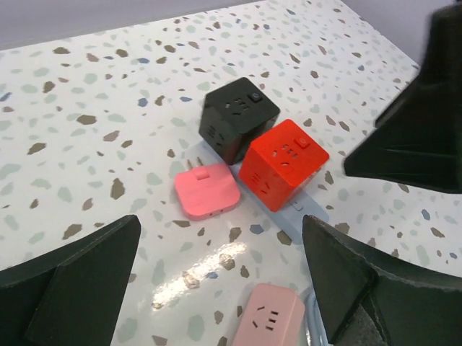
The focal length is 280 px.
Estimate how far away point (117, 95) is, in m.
0.363
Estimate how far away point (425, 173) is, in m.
0.178
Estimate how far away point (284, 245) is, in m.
0.309
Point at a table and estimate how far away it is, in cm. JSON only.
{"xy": [107, 109], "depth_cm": 34.9}
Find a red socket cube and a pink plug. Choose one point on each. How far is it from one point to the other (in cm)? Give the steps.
Red socket cube: pixel (283, 163), depth ≈ 25.7 cm
Pink plug: pixel (206, 190), depth ≈ 30.4 cm
Gap across the image ≈ 7.9 cm
Depth gap = 30.4 - 25.7 = 4.7 cm
Straight-line distance = √(gap across the image² + depth gap²) = √(7.9² + 4.7²) = 9.2 cm
